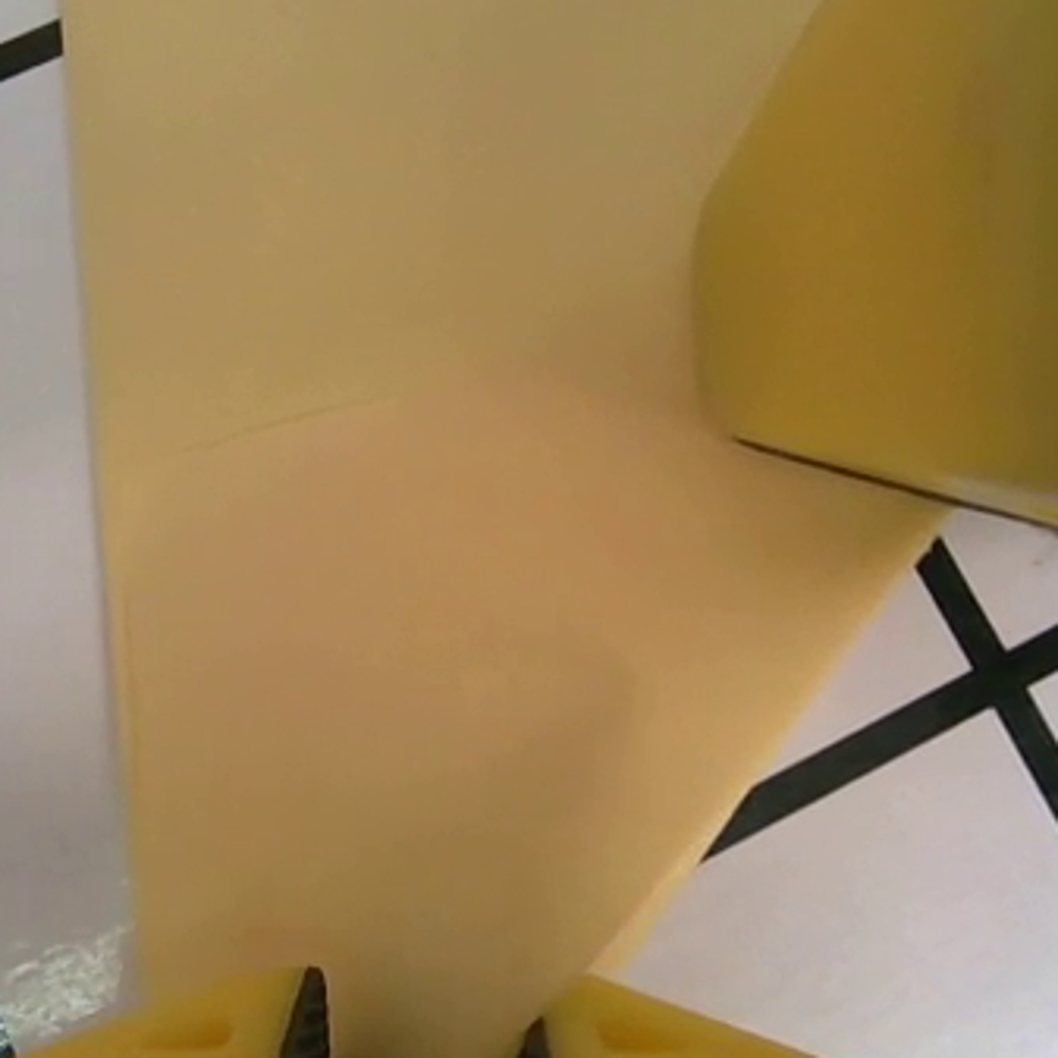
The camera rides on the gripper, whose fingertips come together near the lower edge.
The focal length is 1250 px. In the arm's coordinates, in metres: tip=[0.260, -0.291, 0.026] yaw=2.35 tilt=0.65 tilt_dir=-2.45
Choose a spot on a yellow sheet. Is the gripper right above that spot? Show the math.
Yellow sheet: at (472, 629)
Going straight down, the gripper lands at: (403, 994)
Gap right in the picture ≈ 0.007 m
Gap up in the picture ≈ 0.033 m
Picture right, in the arm's axes = (cos(yaw), sin(yaw)) = (cos(2.35), sin(2.35)) = (-0.703, 0.711)
Picture up, in the arm's axes = (-sin(yaw), cos(yaw)) = (-0.711, -0.703)
Move = gap right × picture right + gap up × picture up = 0.007 × (-0.703, 0.711) + 0.033 × (-0.711, -0.703) = (-0.028, -0.018) m
Target = tip + move = (0.260, -0.291) + (-0.028, -0.018) = (0.232, -0.309) m
Length of the move = √((-0.028)² + (-0.018)²) = 0.033 m
Lined up (within 0.02 m)? 0.033 ≥ 0.02, so no
